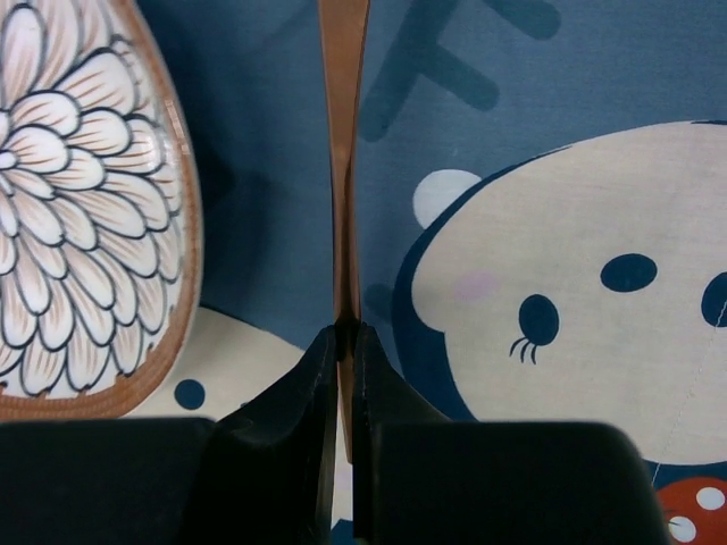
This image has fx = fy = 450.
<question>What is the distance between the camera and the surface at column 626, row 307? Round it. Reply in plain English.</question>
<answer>Roughly 0.15 m from the viewpoint.</answer>
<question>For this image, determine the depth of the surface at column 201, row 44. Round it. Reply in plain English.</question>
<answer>The surface at column 201, row 44 sits about 0.14 m away.</answer>
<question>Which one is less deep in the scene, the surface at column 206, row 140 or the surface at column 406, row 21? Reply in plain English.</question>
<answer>The surface at column 406, row 21 is closer to the camera.</answer>
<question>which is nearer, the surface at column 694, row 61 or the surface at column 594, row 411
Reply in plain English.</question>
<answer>Going with the surface at column 694, row 61.</answer>
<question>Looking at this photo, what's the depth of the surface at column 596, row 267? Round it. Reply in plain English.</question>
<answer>The depth is 0.14 m.</answer>
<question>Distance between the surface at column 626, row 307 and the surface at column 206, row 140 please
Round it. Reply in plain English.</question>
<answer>Roughly 0.15 m in a straight line.</answer>
